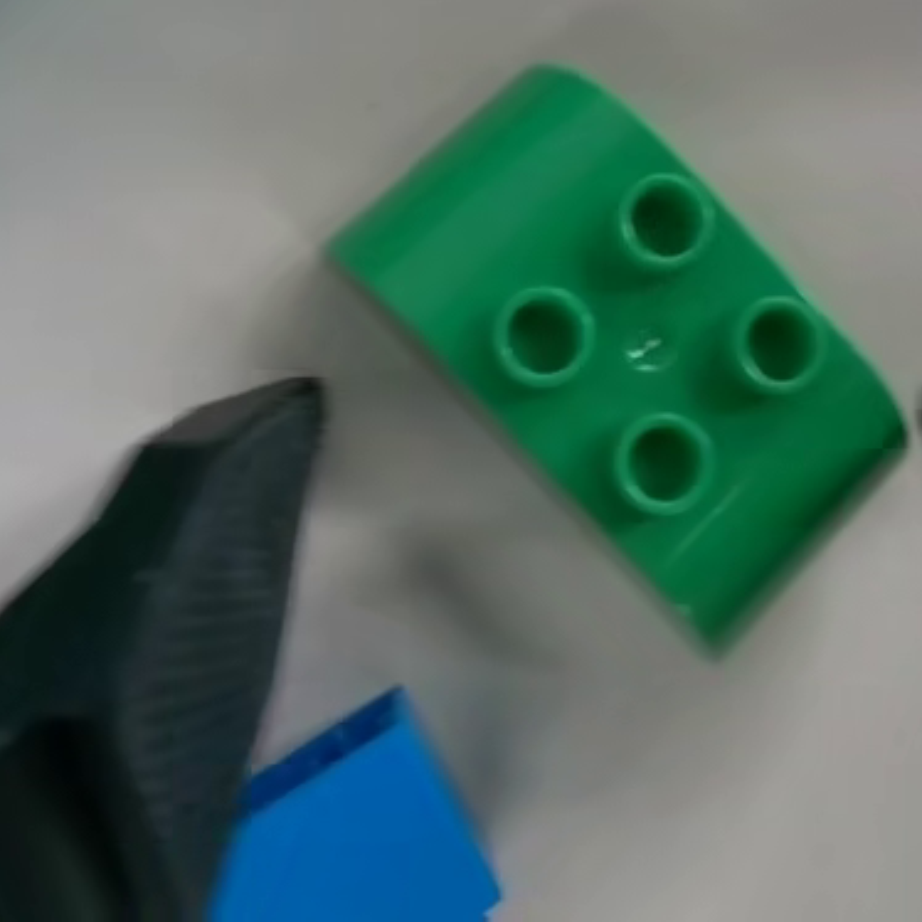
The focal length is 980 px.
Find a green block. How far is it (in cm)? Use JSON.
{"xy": [629, 343], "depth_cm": 9.8}
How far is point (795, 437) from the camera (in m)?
0.100
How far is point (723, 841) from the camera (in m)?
0.105
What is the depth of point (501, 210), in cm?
9.8
